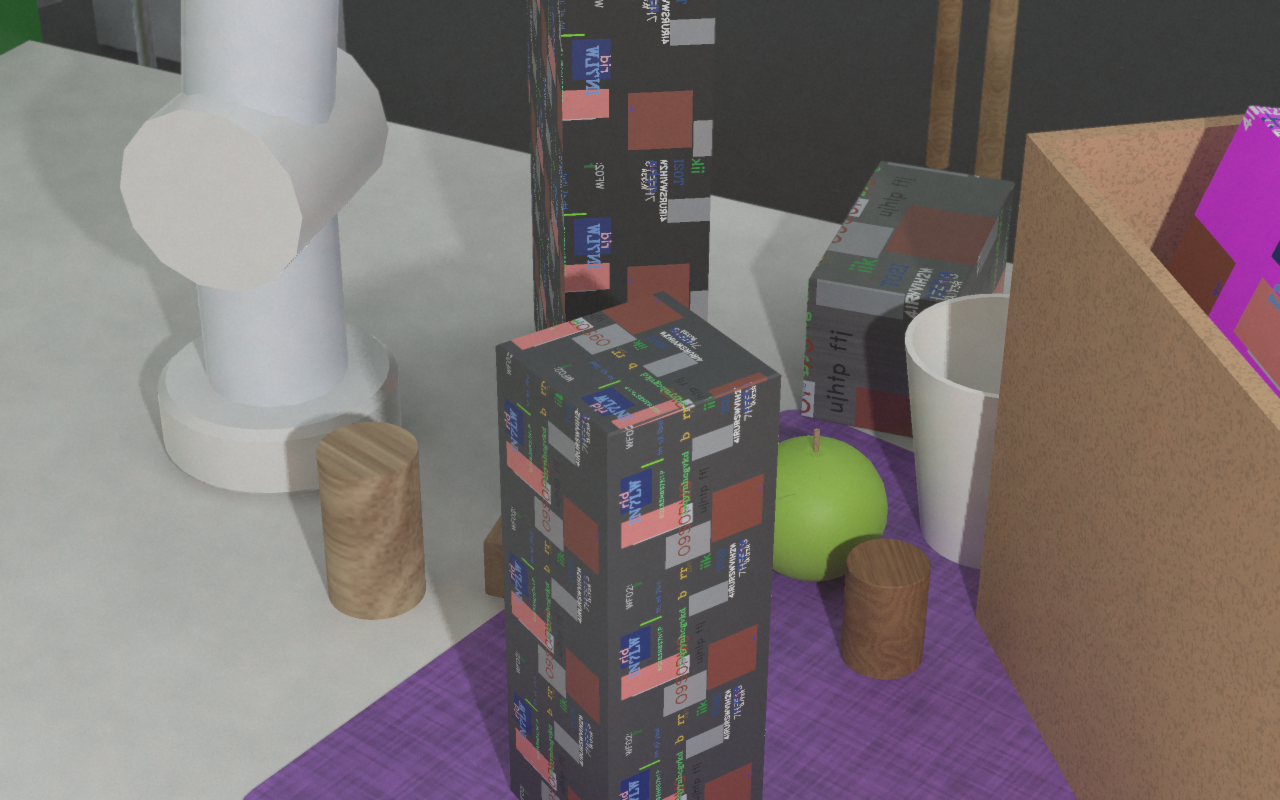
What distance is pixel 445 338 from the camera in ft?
3.661

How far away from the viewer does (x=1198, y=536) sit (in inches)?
27.43

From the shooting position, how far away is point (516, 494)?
0.747 m

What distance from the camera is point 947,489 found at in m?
0.932

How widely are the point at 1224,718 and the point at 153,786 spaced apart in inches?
15.48

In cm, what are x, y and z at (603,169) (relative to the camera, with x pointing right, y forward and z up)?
(-1.4, 87.6, 9.1)

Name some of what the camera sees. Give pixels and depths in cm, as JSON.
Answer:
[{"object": "box", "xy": [892, 279], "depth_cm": 101.1}]

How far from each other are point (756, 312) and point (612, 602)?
44.5 cm

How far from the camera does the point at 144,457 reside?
102.2cm

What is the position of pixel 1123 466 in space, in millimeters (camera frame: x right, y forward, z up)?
(163, 750, -22)

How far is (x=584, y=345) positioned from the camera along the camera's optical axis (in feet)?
2.380

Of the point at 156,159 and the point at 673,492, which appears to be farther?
the point at 156,159

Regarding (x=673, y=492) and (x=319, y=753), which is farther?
(x=319, y=753)

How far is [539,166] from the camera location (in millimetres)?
1016

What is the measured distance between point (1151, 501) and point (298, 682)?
0.350m

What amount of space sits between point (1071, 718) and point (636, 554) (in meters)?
0.208

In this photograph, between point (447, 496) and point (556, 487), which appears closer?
point (556, 487)

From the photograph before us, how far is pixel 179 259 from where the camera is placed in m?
0.948
